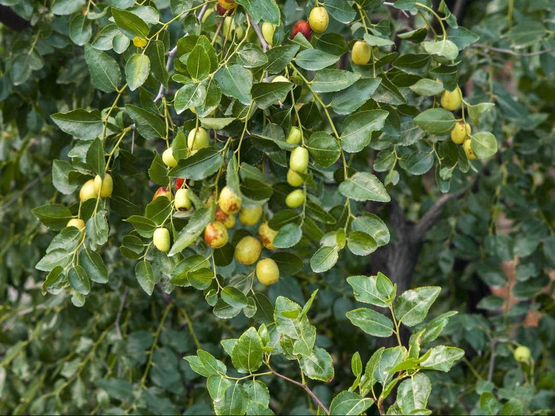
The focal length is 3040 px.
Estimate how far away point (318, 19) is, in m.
2.921
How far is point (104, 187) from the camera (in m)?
2.922
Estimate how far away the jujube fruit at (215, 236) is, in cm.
280.5
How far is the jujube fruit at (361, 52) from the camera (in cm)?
295.8
